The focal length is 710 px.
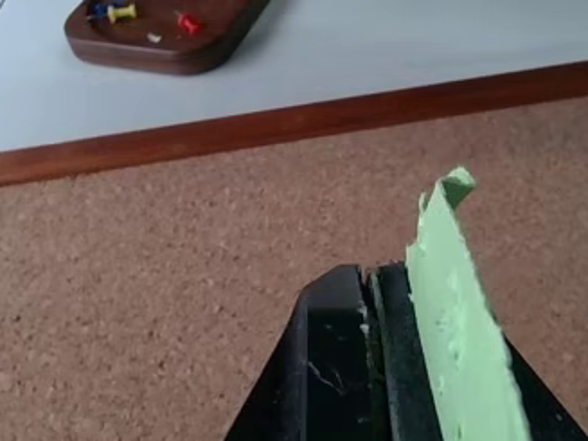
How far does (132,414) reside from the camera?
206 mm

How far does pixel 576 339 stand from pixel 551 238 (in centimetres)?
3.8

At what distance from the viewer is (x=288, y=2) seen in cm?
36.3

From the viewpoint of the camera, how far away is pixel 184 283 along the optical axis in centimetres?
23.5

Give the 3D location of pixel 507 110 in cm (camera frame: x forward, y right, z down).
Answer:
(26.8, 8.1, -4.2)

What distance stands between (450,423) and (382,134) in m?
0.212

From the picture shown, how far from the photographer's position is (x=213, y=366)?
0.213 metres

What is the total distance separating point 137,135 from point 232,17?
9.3cm

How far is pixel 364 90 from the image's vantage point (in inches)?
11.67

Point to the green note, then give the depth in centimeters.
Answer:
[464,391], 6.4 centimeters

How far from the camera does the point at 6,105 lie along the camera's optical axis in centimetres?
33.9

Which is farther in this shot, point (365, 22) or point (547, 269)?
point (365, 22)

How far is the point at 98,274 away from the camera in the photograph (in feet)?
0.799

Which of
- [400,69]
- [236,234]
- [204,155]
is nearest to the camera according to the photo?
[236,234]

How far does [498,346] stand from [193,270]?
0.183 m

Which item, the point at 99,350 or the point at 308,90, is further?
the point at 308,90

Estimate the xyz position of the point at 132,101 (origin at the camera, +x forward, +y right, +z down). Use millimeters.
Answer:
(323, -73, -53)

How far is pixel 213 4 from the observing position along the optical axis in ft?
1.154
